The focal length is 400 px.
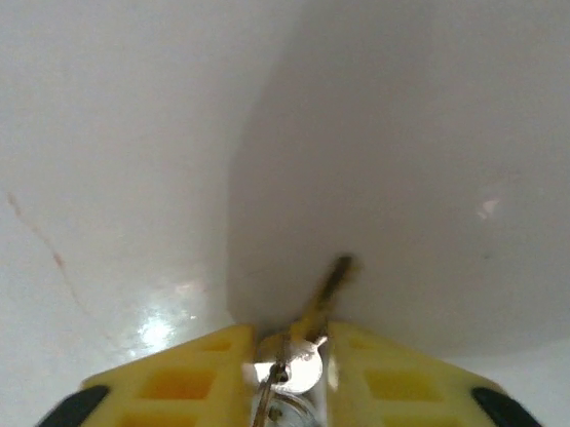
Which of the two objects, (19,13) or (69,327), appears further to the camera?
(69,327)

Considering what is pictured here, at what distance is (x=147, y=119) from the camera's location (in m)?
0.079

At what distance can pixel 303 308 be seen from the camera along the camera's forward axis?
3.60 inches

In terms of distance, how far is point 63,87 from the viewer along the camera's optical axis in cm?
7.8

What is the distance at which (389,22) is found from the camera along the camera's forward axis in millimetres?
67

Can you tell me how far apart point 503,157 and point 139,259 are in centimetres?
7.8

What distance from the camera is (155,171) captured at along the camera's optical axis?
3.26 inches

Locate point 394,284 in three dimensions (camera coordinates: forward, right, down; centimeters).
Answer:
(8.6, 2.3, 1.5)

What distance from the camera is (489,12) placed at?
0.212ft

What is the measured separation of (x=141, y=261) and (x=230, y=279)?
2.1 cm

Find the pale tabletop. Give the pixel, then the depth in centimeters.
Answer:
(110, 109), 7.9 centimeters

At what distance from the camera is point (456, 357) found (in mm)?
92

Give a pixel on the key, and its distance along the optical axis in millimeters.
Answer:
(329, 281), 88 millimeters

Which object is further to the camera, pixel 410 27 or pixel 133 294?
pixel 133 294

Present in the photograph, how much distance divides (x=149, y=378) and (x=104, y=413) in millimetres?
11

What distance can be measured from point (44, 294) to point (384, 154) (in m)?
0.088

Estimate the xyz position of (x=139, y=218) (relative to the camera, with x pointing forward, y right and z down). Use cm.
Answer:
(8.8, -3.2, 0.1)

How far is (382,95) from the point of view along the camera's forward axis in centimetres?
7.2
